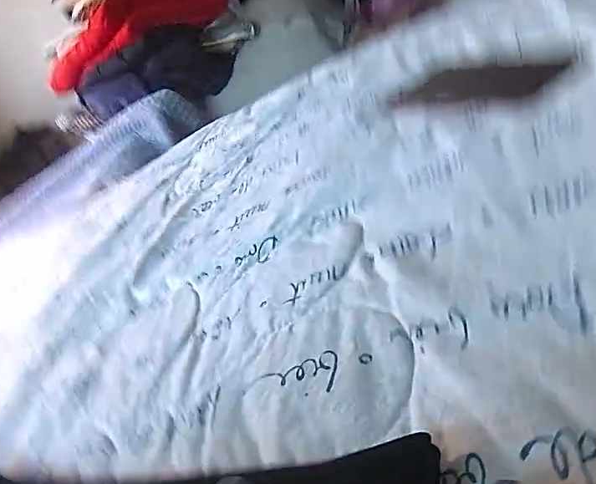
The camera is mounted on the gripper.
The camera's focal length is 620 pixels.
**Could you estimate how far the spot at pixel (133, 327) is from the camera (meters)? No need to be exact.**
0.46 m.

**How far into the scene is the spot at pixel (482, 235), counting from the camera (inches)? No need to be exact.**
12 in.

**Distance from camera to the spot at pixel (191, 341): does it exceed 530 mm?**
No.

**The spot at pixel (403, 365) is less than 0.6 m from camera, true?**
Yes.

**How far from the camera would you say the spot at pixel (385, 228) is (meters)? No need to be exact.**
0.36 m.

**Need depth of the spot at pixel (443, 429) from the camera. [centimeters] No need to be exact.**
21 cm.

